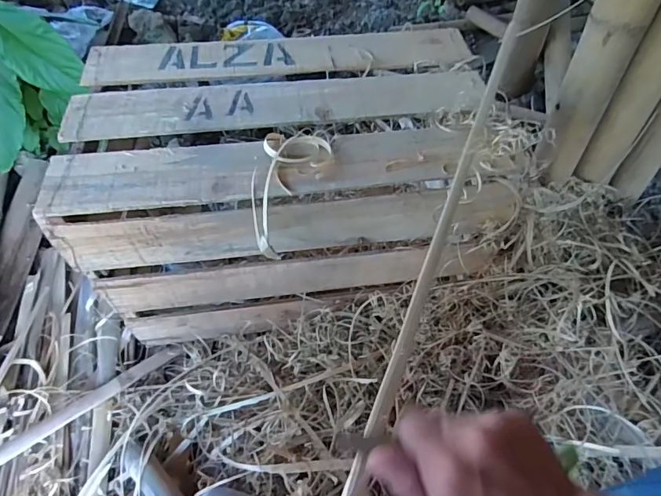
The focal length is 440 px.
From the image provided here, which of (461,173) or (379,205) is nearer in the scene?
(461,173)

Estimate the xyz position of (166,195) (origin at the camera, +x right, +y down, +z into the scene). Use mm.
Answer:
(-192, -61, 516)

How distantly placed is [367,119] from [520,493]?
47.4 centimetres

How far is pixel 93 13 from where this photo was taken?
4.347 ft

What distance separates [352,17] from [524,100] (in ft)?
2.020

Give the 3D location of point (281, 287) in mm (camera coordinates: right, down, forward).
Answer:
(-77, 62, 685)

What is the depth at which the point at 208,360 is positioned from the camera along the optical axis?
746 mm

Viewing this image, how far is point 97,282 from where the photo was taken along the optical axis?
24.11 inches

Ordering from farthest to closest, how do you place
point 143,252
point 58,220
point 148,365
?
1. point 148,365
2. point 143,252
3. point 58,220

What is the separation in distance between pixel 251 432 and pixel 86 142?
0.463 metres

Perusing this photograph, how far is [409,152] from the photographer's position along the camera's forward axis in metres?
0.551

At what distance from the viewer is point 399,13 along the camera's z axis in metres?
1.404

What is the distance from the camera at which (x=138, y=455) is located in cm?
67.1

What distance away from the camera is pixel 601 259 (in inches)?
28.48

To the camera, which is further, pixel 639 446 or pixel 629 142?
pixel 629 142

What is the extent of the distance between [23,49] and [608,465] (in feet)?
3.945

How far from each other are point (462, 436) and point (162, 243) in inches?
17.20

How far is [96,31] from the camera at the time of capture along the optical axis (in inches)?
51.03

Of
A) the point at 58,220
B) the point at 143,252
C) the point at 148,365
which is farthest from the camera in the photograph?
the point at 148,365

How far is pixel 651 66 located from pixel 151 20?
4.143 ft

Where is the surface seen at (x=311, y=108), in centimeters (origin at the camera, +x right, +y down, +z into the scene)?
(-2.6, -19.1, 60.2)

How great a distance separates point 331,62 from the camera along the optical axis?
0.676 metres

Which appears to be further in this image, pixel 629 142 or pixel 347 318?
pixel 629 142
